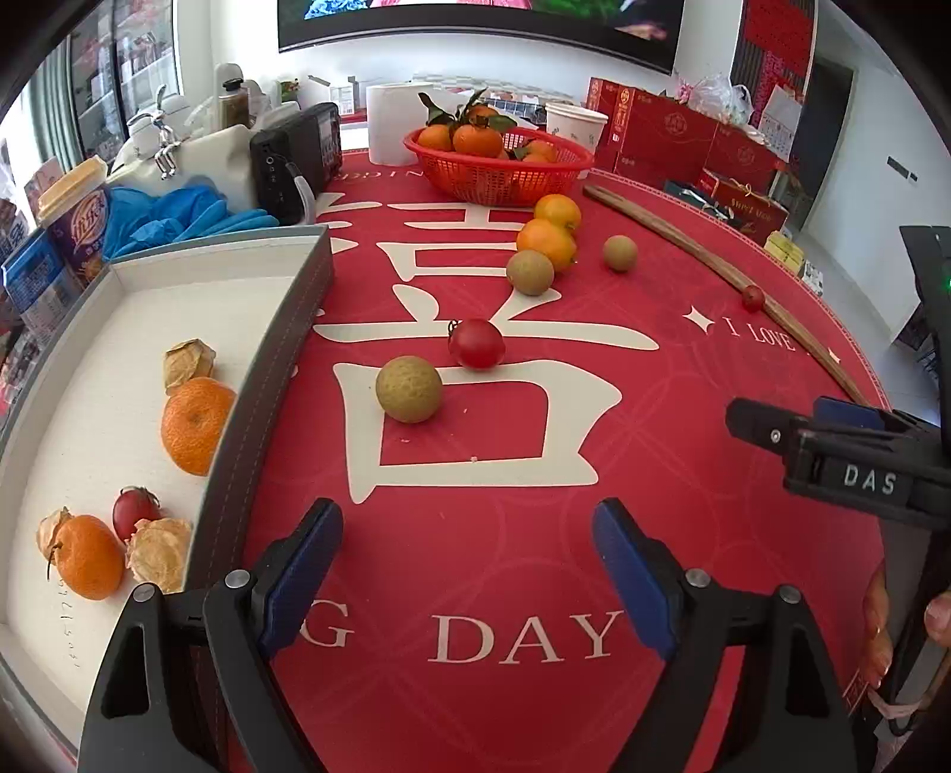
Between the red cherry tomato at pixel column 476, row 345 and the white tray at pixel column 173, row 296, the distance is 22 cm.
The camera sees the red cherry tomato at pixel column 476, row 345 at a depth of 15 cm.
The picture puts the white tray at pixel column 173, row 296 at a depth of 19 cm.
